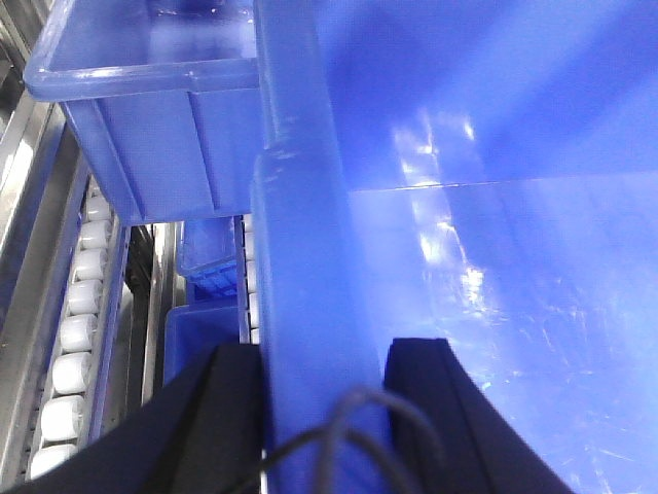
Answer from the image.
Looking through the camera, the blue bin at (494, 258) is about 0.322 m away.
In camera coordinates, the spot at (380, 129) has a depth of 0.304 m.
Of the spot at (381, 179) and the spot at (219, 351), the lower depth value goes to the spot at (219, 351).
The distance from the camera to the spot at (228, 120) is 0.394 m.
The vector from the spot at (79, 110) to the spot at (380, 129) has a length of 0.220 m.
